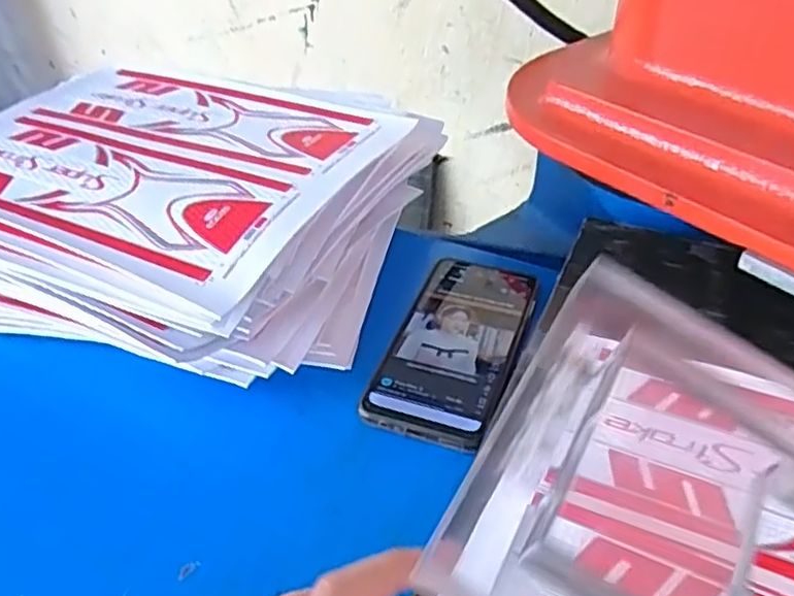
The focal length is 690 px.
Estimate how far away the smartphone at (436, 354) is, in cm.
44.5
